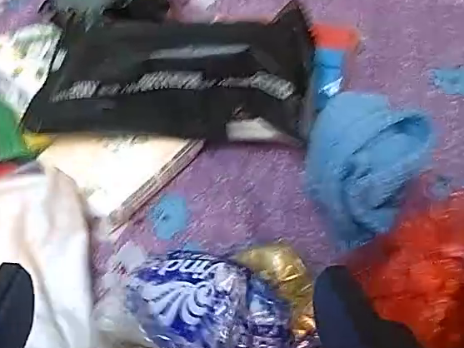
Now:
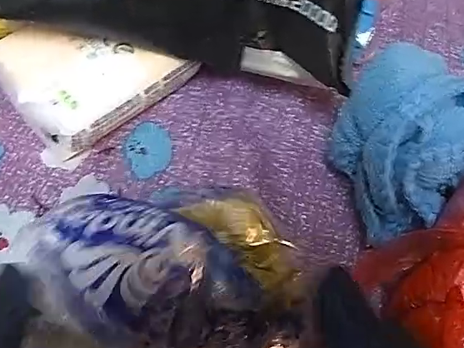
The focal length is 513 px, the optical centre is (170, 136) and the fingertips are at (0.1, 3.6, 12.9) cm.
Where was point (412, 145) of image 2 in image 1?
[350, 178]
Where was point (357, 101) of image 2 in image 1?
[312, 149]
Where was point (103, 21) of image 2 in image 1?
[118, 122]
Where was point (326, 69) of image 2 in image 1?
[288, 128]
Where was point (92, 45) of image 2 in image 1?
[115, 142]
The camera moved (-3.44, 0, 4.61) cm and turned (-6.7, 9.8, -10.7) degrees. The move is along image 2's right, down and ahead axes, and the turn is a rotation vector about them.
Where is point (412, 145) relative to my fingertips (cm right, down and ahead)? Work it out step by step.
In image 1: (350, 178)
Lens distortion: large, but it mostly cancels out here
With the camera's turn undone = (350, 178) rotated by (6.7, -9.8, 10.7) degrees = (251, 141)
Shift in x = 251 − 412 = -161 px
Pixels from centre = 251 − 170 = 81 px
Depth = (focal length × move right − pixels from centre × move ahead) / shift = (513 × (-3.44) − 81 × 4.61) / (-161) = (-1764.72 − 373.41) / (-161) = -2138.13 / (-161) = 13.3 cm
Right of the camera ≈ 6.8 cm
Down from the camera ≈ 0.2 cm
From the fingertips = (right, down, depth) − fingertips = (6.8, 0.2, 13.3) − (0.1, 3.6, 12.9) = (6.7, -3.4, 0.4) cm
Would the fingertips close on that exact spot? no
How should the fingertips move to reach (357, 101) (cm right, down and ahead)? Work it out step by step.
In image 1: (312, 149)
Lens distortion: small
With the camera's turn undone = (312, 149) rotated by (6.7, -9.8, 10.7) degrees = (222, 107)
Shift in x = 222 − 357 = -135 px
Pixels from centre = 222 − 170 = 52 px
Depth = (focal length × move right − pixels from centre × move ahead) / shift = (513 × (-3.44) − 52 × 4.61) / (-135) = (-1764.72 − 239.72) / (-135) = -2004.44 / (-135) = 14.8 cm
Right of the camera ≈ 5.7 cm
Down from the camera ≈ -1.1 cm
From the fingertips = (right, down, depth) − fingertips = (5.7, -1.1, 14.8) − (0.1, 3.6, 12.9) = (5.6, -4.7, 1.9) cm
Would the fingertips close on that exact spot? no
